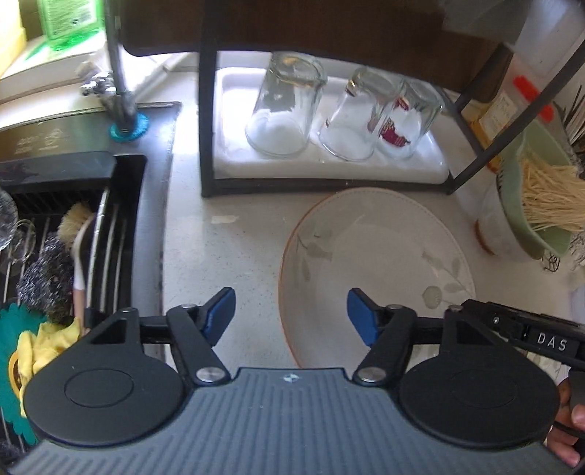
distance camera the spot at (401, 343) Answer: around 7.4 cm
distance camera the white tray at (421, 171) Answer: around 27.1 cm
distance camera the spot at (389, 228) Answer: around 23.3 cm
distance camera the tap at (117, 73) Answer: around 16.7 cm
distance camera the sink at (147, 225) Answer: around 19.6 cm
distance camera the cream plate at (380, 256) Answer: around 23.5 cm
